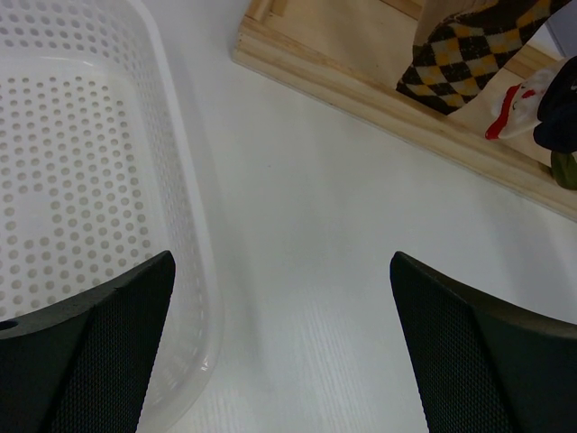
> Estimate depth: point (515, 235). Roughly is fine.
45 cm.
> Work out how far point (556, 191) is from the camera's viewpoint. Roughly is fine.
45 cm.
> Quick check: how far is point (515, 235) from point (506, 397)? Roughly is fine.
45 cm.
